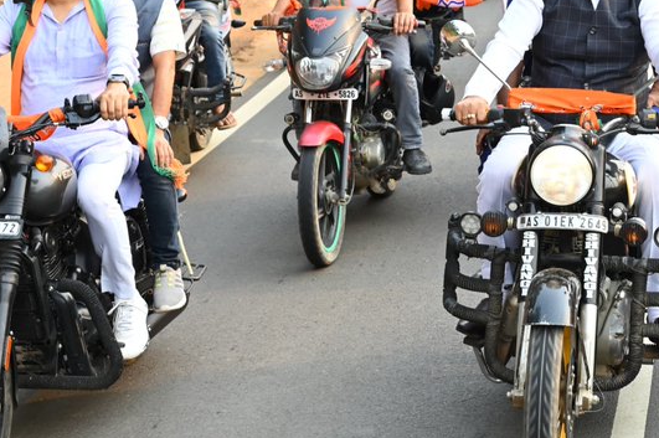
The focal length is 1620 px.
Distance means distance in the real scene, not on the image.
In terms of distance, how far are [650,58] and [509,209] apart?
1.02 meters

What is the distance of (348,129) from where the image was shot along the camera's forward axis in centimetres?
814

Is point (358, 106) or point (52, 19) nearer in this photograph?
point (52, 19)

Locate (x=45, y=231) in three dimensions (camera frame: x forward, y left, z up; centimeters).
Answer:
(567, 96, -4)

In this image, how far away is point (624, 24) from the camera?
580cm

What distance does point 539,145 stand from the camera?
16.8 ft

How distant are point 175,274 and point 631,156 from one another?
194 cm

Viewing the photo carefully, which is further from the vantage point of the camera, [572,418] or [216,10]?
[216,10]

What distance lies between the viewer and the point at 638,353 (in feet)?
17.2

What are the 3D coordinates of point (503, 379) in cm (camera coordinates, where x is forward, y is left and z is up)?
(530, -57, -52)

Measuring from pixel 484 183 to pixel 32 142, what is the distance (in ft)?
5.03

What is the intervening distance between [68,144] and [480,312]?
1640 mm

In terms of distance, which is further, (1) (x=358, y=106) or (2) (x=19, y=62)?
(1) (x=358, y=106)

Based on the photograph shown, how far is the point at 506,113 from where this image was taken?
5324mm

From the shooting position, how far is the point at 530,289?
16.2ft

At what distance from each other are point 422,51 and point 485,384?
10.6 feet

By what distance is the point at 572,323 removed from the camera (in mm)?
4817

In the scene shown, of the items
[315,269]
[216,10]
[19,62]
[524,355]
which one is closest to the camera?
[524,355]

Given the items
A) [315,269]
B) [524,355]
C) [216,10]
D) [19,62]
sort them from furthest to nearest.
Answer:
[216,10], [315,269], [19,62], [524,355]

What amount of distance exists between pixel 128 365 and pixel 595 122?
7.99 ft

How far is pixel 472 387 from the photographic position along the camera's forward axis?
20.3ft

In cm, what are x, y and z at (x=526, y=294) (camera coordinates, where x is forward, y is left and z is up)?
(500, -61, -24)

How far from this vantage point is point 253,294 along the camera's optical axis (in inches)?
299
